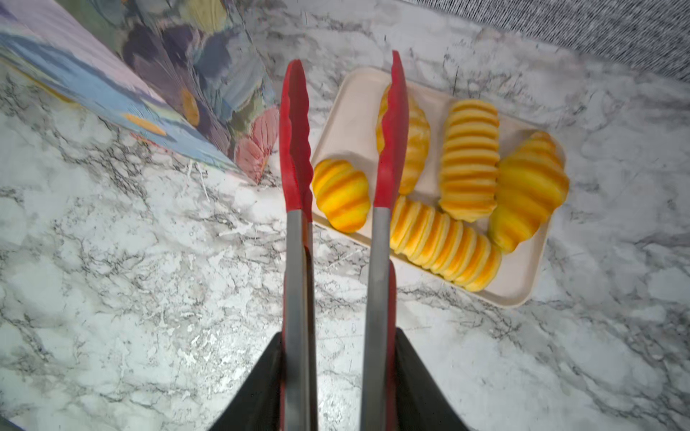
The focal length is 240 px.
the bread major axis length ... 14cm
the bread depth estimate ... 29cm
